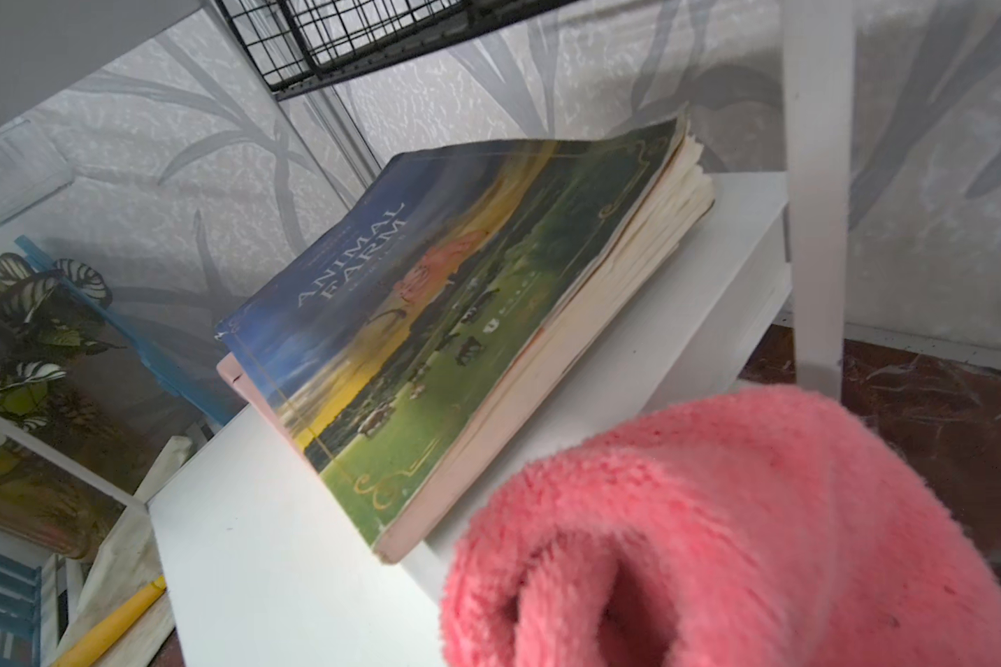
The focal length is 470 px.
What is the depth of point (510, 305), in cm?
14.9
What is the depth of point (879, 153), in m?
0.30
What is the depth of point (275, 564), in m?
0.20
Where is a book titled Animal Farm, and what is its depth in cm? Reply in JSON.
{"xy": [409, 340], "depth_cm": 16.6}
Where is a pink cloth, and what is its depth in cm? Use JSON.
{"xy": [722, 593], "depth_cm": 6.4}
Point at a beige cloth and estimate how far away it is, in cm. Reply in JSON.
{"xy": [126, 567], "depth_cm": 50.2}
